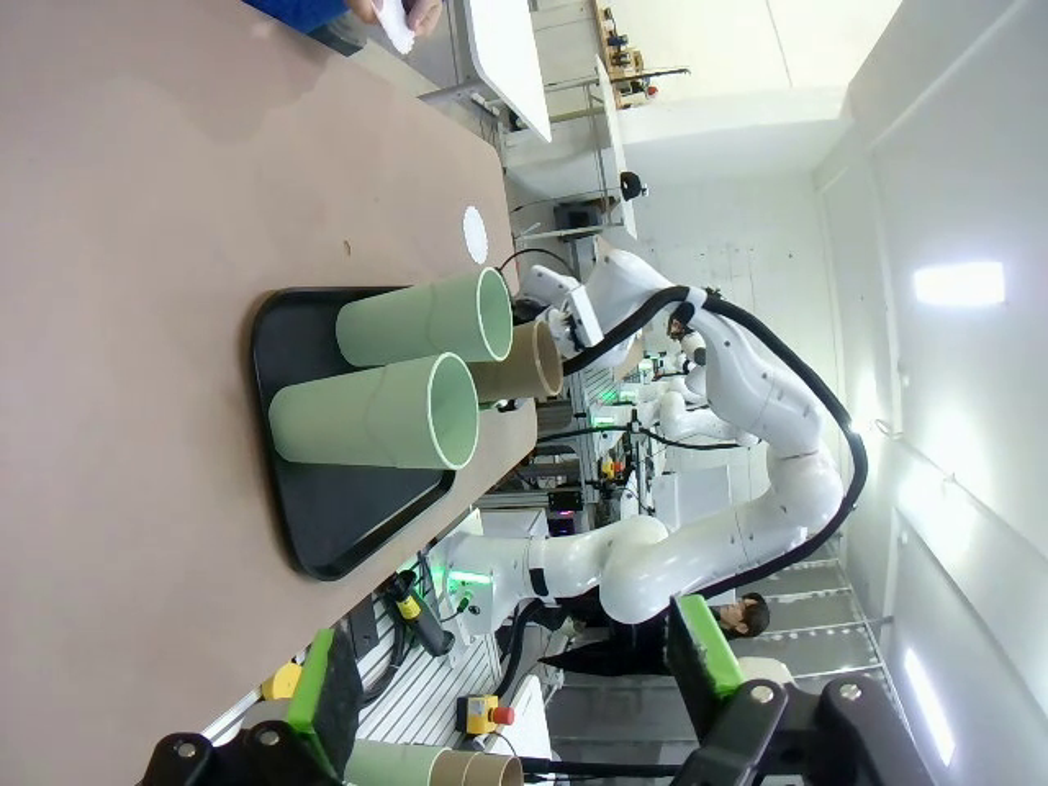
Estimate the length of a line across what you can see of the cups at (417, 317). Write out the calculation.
True size ~ 17.3 cm
Edge pixels: (335, 321), (512, 314)
Size in the image = sqrt((512 - 335)**2 + (321 - 314)**2) = 177 px
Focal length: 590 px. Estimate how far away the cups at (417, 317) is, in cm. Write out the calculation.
Distance = focal length * true size / size in the image = 590 * 17.3 / 177 = 57.7 cm
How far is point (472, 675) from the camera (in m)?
1.131
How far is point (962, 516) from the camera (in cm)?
275.6
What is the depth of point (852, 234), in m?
4.129
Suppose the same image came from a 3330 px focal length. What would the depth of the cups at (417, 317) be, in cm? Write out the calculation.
Distance = focal length * true size / size in the image = 3330 * 17.3 / 177 = 325.5 cm
